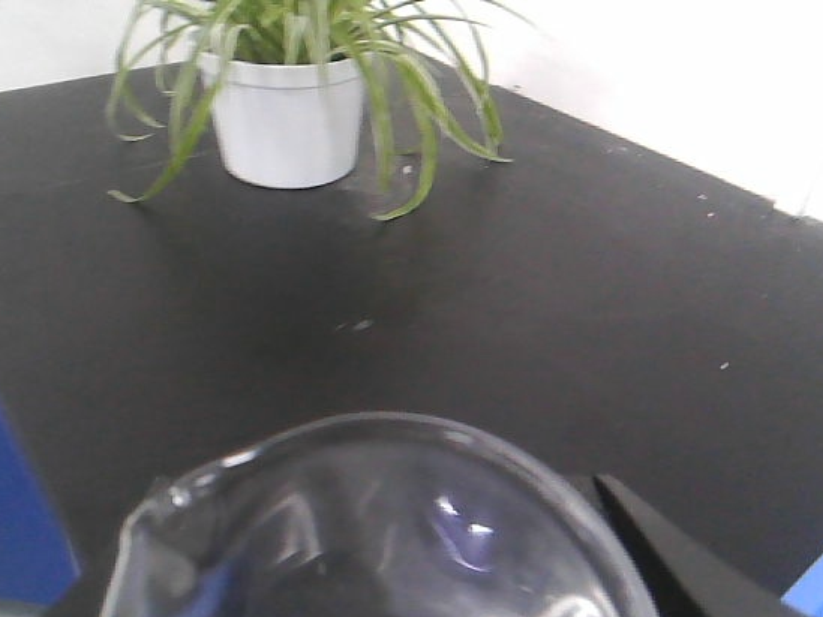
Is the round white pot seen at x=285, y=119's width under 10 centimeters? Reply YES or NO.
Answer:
NO
